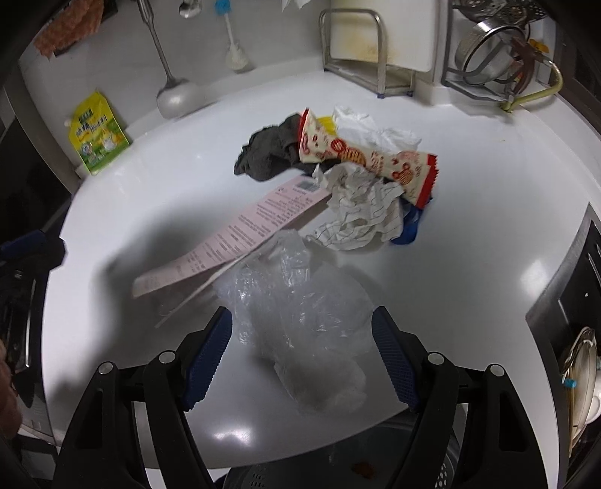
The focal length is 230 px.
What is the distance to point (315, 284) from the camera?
0.415 ft

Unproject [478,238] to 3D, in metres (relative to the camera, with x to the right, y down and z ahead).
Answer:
(0.162, -0.017, 0.166)

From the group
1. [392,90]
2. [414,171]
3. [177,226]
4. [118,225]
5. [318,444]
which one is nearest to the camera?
[318,444]

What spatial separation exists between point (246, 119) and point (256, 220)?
23.0 cm

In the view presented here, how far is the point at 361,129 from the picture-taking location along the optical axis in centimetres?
19.4

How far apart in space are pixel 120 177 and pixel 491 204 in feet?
1.82

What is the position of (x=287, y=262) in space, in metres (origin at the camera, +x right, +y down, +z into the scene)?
(-0.009, 0.004, 0.137)

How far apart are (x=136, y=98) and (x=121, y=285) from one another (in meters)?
0.42

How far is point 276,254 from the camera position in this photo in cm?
14.6

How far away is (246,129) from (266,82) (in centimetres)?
24.0

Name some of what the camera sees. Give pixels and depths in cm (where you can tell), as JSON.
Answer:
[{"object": "white countertop", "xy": [469, 226], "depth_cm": 17.3}, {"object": "long pink printed receipt", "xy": [233, 233], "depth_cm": 18.5}, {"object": "crumpled clear plastic bag", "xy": [301, 324]}, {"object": "red-and-cream snack wrapper", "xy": [361, 158], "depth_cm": 14.7}]

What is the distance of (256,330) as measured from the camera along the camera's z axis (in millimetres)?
130

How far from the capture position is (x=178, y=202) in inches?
9.15

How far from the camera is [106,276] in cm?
19.6

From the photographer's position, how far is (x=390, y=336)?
0.291 ft

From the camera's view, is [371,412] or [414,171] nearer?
[371,412]

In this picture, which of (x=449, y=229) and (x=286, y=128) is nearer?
(x=449, y=229)

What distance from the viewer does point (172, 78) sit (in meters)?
0.28
